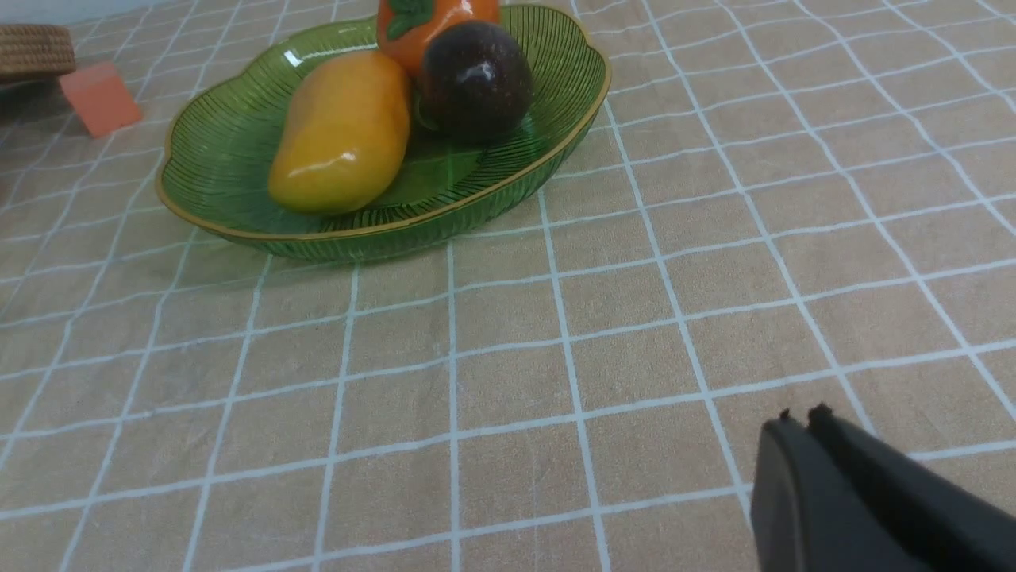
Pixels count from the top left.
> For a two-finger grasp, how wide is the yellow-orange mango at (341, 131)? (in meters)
For the yellow-orange mango at (341, 131), the width is 0.065 m.
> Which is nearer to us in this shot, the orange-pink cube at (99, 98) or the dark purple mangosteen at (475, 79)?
Measured from the camera, the closer of the orange-pink cube at (99, 98) and the dark purple mangosteen at (475, 79) is the dark purple mangosteen.
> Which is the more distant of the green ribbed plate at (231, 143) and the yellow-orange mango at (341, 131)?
Of the pair the green ribbed plate at (231, 143) and the yellow-orange mango at (341, 131), the one farther out is the green ribbed plate.
